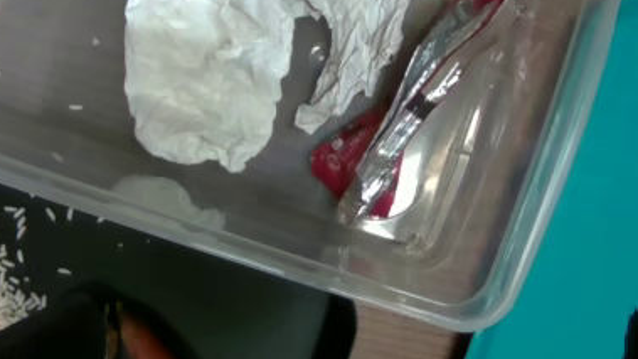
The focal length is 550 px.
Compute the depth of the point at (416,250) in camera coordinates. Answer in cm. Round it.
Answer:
Roughly 30cm from the viewpoint.
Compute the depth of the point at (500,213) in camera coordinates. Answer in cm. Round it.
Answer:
Roughly 29cm from the viewpoint.
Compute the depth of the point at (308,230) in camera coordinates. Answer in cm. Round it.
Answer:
Roughly 29cm from the viewpoint.
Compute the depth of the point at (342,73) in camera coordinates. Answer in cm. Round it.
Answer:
Roughly 27cm from the viewpoint.
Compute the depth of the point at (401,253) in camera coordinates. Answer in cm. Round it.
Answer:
Roughly 30cm from the viewpoint.
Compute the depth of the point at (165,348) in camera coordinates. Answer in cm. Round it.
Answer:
Roughly 30cm from the viewpoint.
